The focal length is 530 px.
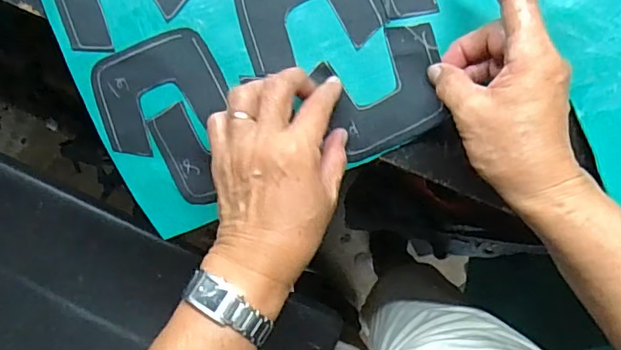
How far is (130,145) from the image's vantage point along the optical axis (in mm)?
396

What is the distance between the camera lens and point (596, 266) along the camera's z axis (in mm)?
303

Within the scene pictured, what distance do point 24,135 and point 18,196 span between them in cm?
51.5

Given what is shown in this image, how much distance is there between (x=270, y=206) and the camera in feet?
1.058

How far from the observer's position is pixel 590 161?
39.7 centimetres

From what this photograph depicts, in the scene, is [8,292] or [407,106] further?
[8,292]

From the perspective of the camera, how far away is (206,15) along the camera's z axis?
0.386 m

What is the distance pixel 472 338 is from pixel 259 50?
332 millimetres

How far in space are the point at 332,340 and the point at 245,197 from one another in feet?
1.260

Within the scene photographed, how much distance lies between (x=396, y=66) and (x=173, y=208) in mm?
197

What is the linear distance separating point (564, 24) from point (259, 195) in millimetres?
247

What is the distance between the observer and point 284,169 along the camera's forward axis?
12.59 inches

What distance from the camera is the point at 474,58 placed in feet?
1.229

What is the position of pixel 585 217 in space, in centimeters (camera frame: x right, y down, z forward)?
(15.1, 2.4, 30.7)

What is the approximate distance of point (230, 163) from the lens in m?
0.334

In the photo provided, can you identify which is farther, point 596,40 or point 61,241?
point 61,241

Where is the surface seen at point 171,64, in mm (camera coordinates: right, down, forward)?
(-103, -81, 389)

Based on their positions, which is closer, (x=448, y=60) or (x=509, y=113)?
(x=509, y=113)

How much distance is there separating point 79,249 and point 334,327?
0.326 meters

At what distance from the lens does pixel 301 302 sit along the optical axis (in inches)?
25.86

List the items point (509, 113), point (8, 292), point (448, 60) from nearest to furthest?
point (509, 113)
point (448, 60)
point (8, 292)

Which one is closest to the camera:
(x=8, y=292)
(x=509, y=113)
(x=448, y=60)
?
(x=509, y=113)

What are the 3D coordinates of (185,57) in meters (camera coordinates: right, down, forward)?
(-0.093, -0.085, 0.388)
